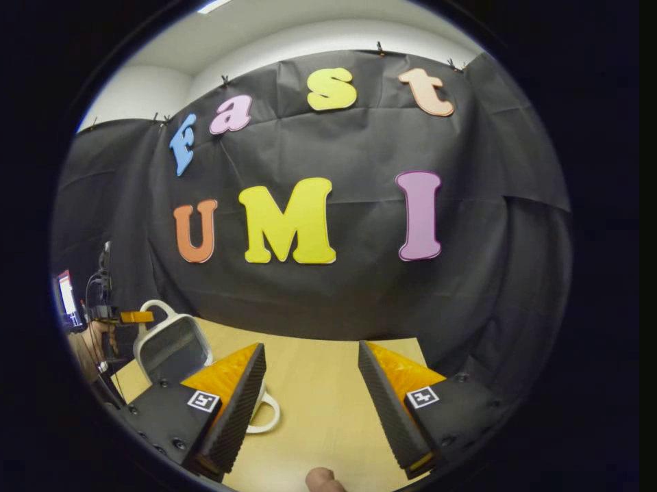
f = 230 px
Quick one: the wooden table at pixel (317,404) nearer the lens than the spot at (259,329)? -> Yep
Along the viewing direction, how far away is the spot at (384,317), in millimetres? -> 774 millimetres or so.
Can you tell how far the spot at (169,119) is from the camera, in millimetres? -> The depth is 906 millimetres.
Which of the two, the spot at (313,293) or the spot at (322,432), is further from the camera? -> I'd go with the spot at (313,293).
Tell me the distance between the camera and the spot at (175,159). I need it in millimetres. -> 925 millimetres from the camera.
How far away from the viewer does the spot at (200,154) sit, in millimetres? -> About 875 millimetres.
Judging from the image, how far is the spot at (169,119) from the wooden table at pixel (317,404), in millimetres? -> About 1759 millimetres apart.
